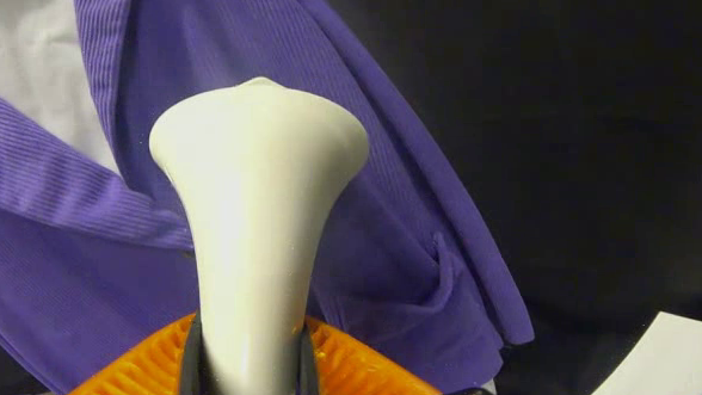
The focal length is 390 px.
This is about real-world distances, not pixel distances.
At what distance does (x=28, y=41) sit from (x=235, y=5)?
0.464 ft

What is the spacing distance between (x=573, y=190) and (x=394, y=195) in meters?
0.607

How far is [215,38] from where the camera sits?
183 mm

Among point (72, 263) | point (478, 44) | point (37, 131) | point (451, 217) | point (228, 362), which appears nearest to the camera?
point (228, 362)

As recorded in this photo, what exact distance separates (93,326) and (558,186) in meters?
0.766

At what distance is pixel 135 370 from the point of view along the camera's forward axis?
89 mm

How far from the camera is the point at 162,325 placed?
8.35 inches

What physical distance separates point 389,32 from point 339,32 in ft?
2.262

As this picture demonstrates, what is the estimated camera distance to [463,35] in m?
0.668

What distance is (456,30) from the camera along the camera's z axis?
67.5 centimetres

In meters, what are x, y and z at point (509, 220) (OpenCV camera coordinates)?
(0.368, 0.068, 0.852)

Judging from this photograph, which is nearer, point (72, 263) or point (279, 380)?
point (279, 380)

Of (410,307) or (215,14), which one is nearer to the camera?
(215,14)

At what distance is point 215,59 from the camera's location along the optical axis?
18.6 cm

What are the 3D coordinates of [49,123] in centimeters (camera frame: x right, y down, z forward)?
(-17.7, -4.7, 17.8)

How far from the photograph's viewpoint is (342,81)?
0.202 meters

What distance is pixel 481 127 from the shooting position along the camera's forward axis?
776 mm
